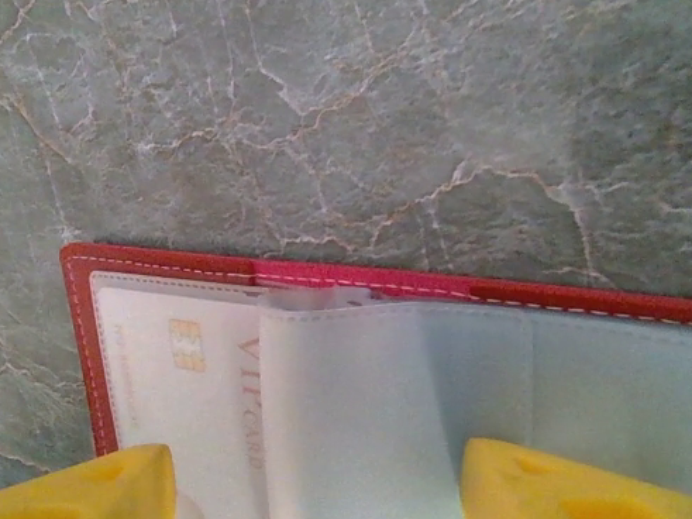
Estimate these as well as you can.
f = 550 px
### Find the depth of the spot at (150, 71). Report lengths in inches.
4.4 inches

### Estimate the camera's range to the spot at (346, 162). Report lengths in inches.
3.9 inches

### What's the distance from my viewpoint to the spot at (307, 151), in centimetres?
10.1 centimetres

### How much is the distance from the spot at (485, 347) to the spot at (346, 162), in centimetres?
3.9 centimetres

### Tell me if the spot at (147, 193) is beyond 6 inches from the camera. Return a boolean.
false

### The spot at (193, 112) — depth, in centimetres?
11.0 centimetres

